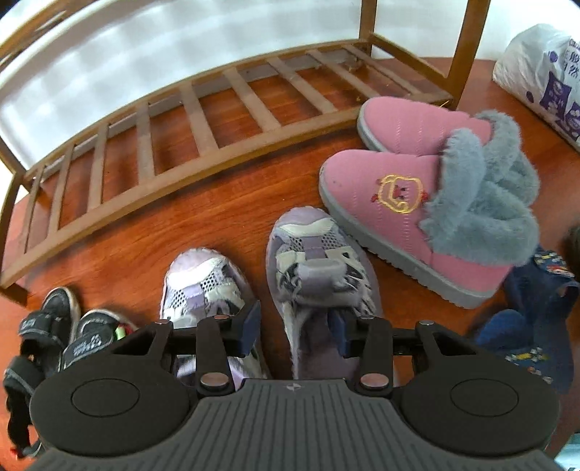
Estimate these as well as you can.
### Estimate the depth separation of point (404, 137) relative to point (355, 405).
about 17.2 cm

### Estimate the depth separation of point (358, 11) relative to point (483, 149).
about 17.9 cm

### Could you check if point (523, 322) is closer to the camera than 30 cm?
yep

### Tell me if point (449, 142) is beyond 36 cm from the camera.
nope

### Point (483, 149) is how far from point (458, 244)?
about 8.7 cm

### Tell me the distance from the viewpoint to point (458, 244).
about 16.2 cm

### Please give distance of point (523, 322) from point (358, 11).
about 52.8 cm

